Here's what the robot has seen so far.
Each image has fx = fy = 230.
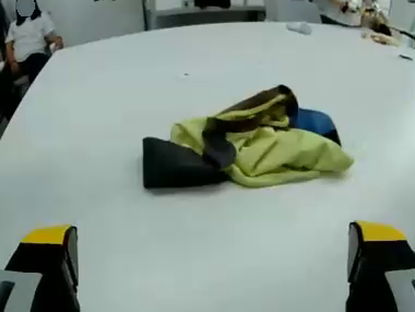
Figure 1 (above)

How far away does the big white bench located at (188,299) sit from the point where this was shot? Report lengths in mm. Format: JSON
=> {"answer_mm": 196}
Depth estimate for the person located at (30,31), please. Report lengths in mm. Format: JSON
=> {"answer_mm": 1332}
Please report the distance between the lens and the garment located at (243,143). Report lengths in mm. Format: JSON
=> {"answer_mm": 323}
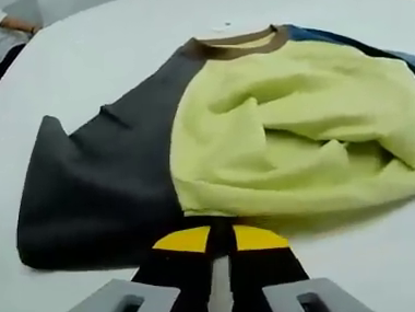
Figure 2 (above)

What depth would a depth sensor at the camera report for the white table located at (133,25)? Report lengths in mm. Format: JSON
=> {"answer_mm": 391}
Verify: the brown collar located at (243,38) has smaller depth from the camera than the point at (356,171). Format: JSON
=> {"answer": false}
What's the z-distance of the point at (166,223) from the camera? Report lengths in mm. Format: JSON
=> {"answer_mm": 128}
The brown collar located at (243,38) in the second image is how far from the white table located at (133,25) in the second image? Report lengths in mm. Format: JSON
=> {"answer_mm": 249}
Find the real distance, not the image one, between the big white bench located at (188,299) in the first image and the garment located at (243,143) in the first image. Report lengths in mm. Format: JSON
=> {"answer_mm": 214}
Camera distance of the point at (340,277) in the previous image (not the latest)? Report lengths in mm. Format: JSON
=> {"answer_mm": 198}
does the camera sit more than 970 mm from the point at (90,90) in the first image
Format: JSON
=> {"answer": false}
